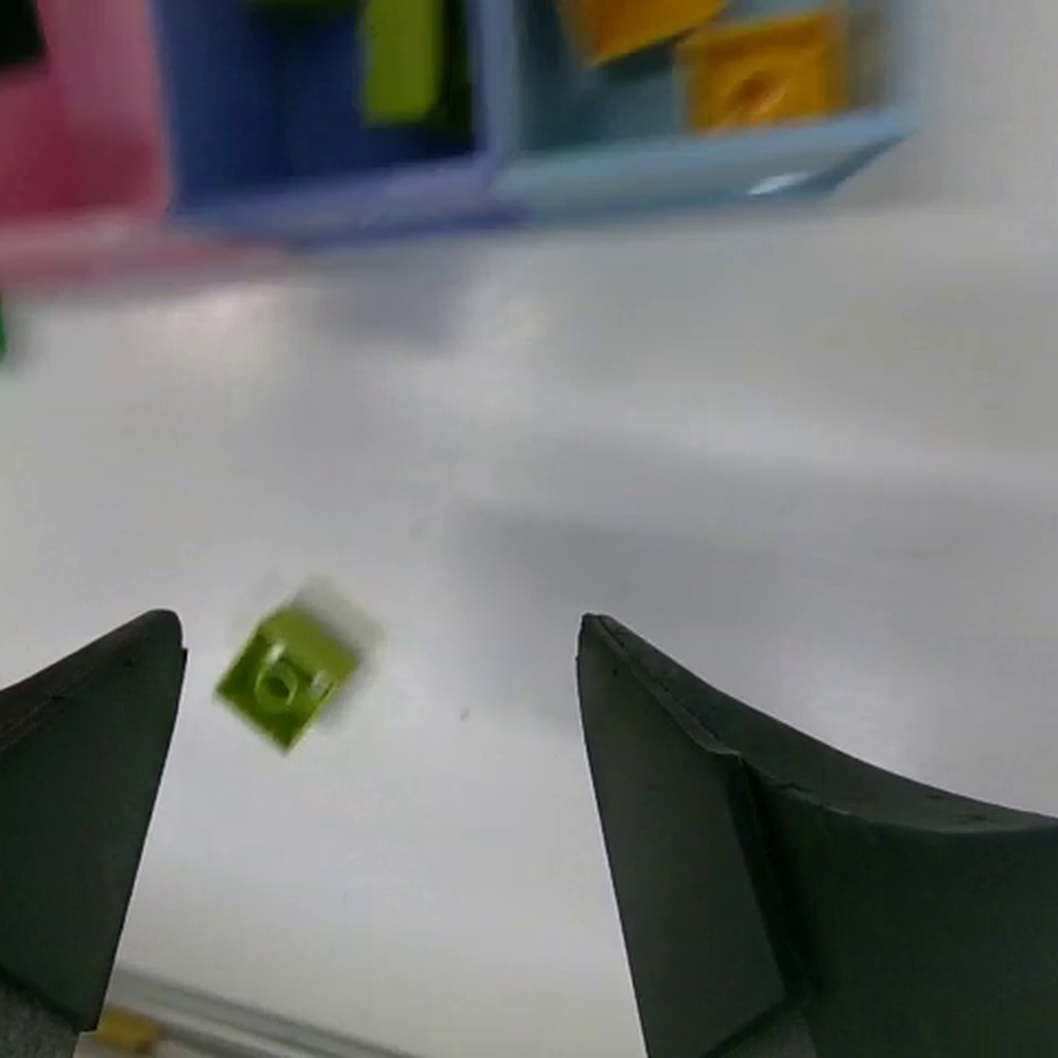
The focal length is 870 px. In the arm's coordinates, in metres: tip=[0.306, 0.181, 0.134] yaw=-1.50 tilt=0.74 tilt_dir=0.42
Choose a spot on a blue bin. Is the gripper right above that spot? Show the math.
Blue bin: pixel (607, 166)
Going straight down, the gripper lands at: (512, 518)
Error right in the picture ≈ 0.032 m
Error up in the picture ≈ 0.083 m
Picture right, in the arm's axes = (cos(yaw), sin(yaw)) = (cos(-1.50), sin(-1.50)) = (0.071, -0.997)
Picture up, in the arm's axes = (-sin(yaw), cos(yaw)) = (0.997, 0.071)
Move = error right × picture right + error up × picture up = 0.032 × (0.071, -0.997) + 0.083 × (0.997, 0.071) = (0.085, -0.026) m
Goal = tip + move = (0.306, 0.181) + (0.085, -0.026) = (0.391, 0.155) m
Length of the move = √(0.085² + (-0.026)²) = 0.089 m
Lined up (within 0.02 m)? 0.089 ≥ 0.02, so no
